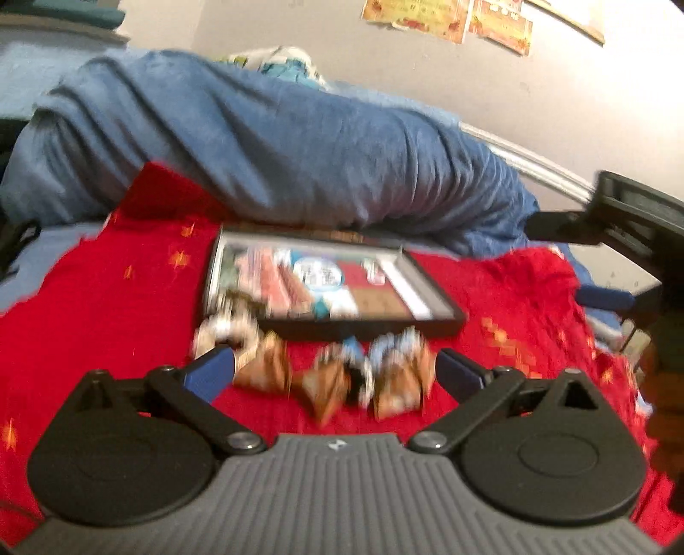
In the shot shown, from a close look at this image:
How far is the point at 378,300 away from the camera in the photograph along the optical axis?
0.44 metres

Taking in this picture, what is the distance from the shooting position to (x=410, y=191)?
602mm

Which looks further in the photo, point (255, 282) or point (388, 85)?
point (388, 85)

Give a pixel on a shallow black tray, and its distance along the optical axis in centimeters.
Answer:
(364, 328), 34.2 centimeters

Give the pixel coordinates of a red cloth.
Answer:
(107, 308)

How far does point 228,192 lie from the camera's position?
1.642 ft

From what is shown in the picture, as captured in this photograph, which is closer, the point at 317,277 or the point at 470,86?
the point at 317,277

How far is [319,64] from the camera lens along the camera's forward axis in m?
0.97

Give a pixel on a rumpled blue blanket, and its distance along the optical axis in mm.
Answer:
(278, 141), 487 mm

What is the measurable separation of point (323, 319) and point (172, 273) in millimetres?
210

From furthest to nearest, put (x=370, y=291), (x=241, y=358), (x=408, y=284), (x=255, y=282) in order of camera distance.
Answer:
(x=408, y=284) → (x=370, y=291) → (x=255, y=282) → (x=241, y=358)

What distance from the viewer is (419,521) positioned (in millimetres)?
38

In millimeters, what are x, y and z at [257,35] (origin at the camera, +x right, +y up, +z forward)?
(-311, 901, 935)

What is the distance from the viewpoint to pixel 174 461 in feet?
0.16

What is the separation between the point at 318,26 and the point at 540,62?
33.32 inches

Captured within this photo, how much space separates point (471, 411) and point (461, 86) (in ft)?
3.86

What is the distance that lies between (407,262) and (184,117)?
17.49 inches

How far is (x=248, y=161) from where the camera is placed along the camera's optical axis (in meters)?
0.50

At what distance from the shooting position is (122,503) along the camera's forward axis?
0.03 meters

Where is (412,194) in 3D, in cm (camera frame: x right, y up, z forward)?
(14.6, 15.5, 60.9)
